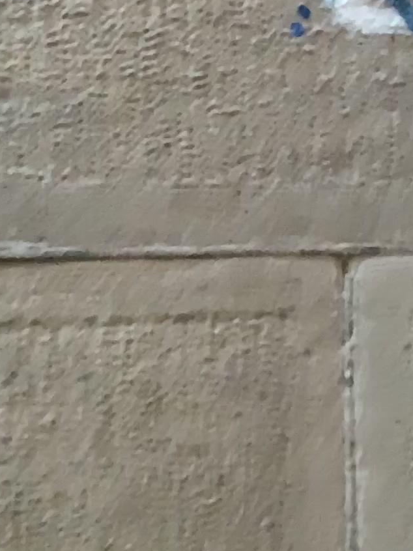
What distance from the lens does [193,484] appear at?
1125mm

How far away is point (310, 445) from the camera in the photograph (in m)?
1.15

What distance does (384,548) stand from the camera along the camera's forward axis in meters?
1.18

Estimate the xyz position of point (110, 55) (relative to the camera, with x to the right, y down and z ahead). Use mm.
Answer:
(-102, -231, 1068)

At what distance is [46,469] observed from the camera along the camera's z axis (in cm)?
109

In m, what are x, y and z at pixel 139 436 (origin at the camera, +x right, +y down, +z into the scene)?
(-0.07, 0.17, 1.11)

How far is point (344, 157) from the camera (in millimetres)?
1136

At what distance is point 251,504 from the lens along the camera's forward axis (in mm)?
1142

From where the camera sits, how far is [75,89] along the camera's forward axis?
3.49ft

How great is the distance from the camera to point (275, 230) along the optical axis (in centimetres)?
113

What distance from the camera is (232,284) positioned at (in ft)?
3.67
